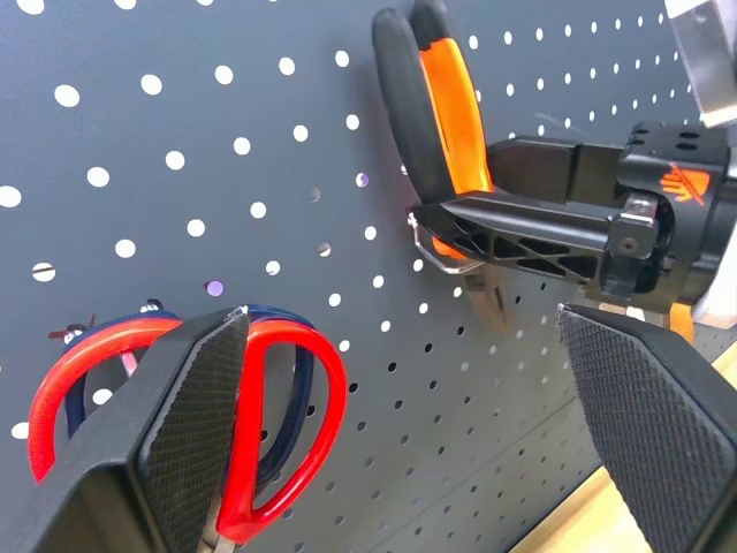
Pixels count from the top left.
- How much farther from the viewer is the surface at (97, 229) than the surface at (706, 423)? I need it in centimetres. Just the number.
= 8
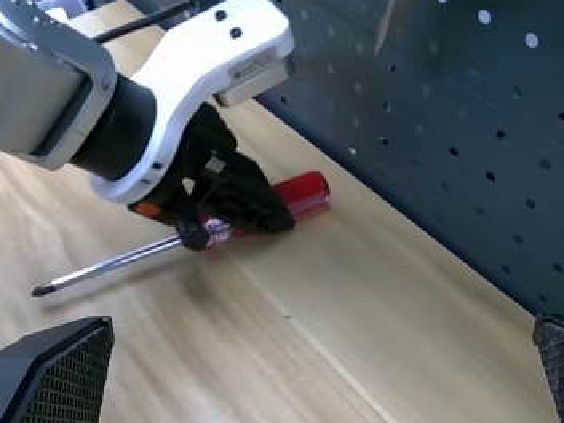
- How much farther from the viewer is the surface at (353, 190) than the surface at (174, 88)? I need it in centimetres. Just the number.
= 11
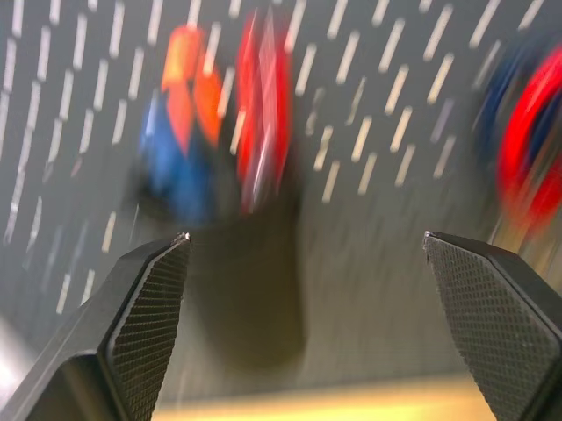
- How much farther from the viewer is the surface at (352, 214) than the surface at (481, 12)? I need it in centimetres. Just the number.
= 7
